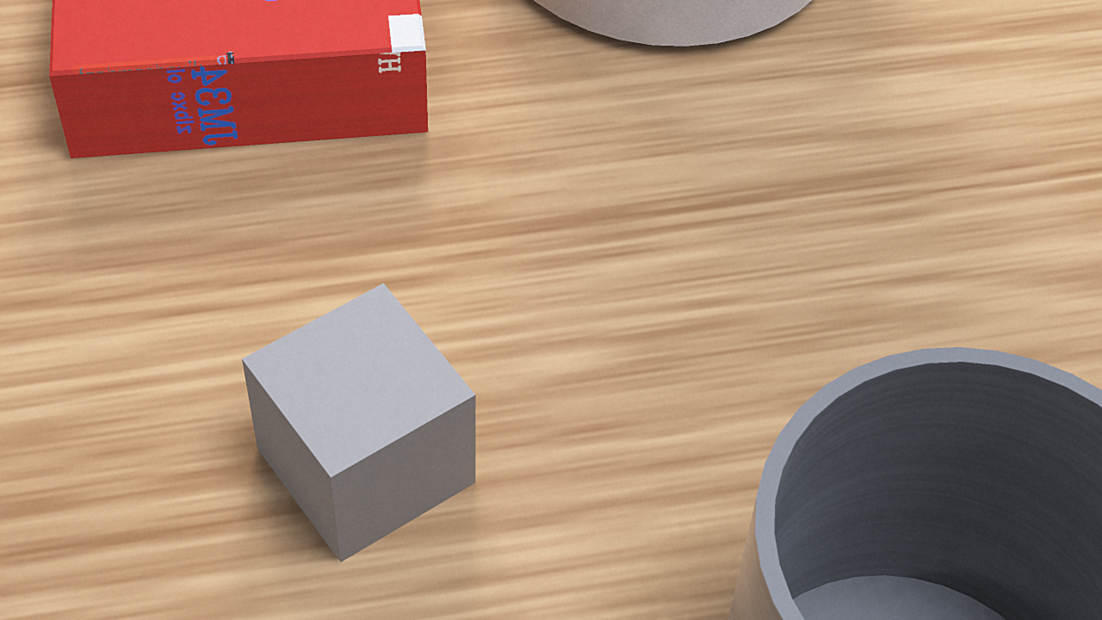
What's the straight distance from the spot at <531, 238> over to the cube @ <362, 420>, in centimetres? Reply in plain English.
I get 8.5 centimetres.
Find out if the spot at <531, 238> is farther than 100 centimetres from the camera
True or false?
False.
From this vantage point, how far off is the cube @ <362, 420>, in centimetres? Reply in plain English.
Around 36.2 centimetres.
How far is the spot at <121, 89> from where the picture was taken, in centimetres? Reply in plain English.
It's 42.4 centimetres away.
